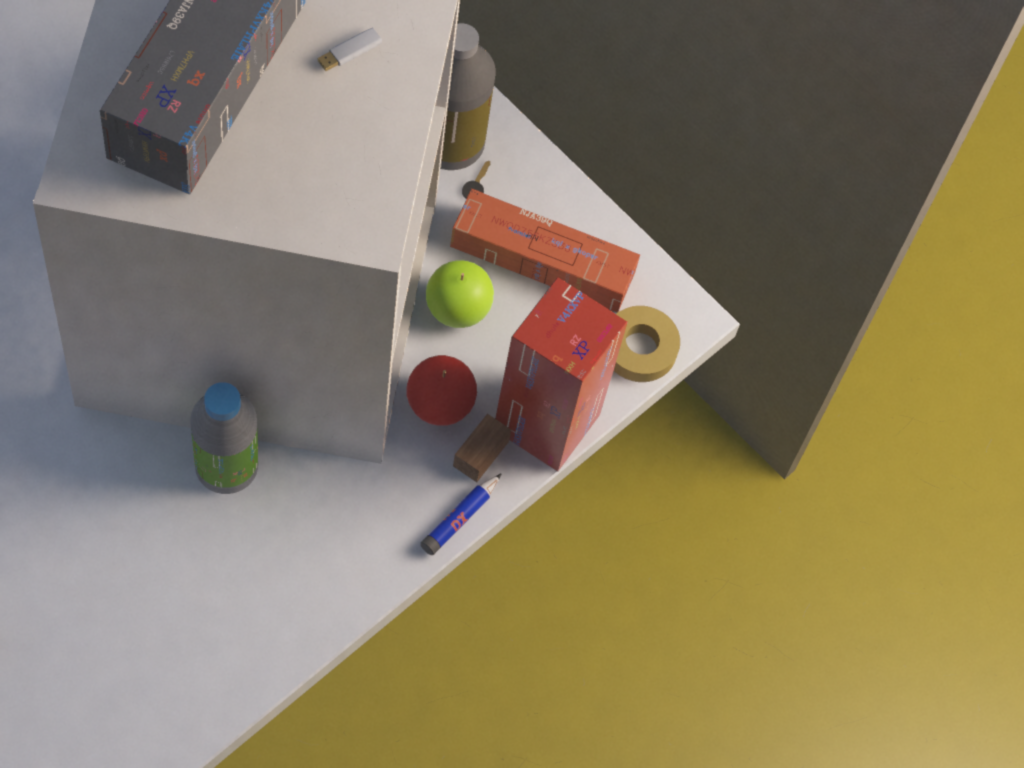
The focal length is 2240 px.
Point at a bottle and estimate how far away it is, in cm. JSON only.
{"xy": [224, 439], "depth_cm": 190.3}
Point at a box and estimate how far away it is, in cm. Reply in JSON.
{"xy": [558, 372], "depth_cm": 187.6}
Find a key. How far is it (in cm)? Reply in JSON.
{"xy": [477, 181], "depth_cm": 215.6}
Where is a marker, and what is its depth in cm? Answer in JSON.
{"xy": [458, 516], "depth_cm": 199.0}
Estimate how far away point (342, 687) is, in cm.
274.0
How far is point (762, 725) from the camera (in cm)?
276.7
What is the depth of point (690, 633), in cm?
281.0
